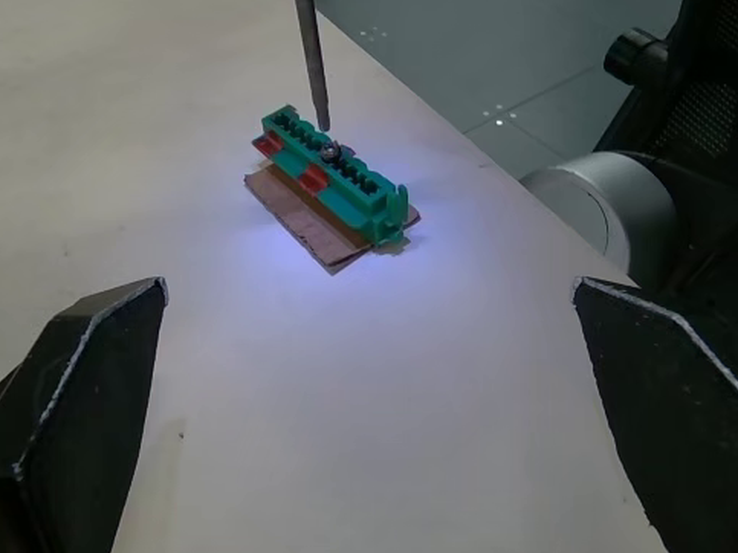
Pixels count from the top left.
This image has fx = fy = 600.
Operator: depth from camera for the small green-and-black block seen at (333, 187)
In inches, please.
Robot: about 6.2 in
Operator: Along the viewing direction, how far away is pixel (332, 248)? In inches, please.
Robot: about 5.9 in
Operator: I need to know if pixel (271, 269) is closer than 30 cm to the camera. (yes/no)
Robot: yes
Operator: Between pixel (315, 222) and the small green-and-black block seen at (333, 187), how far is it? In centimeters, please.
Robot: about 1.0 cm
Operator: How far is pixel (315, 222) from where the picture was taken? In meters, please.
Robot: about 0.157 m
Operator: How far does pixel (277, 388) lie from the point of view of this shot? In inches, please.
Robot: about 4.9 in
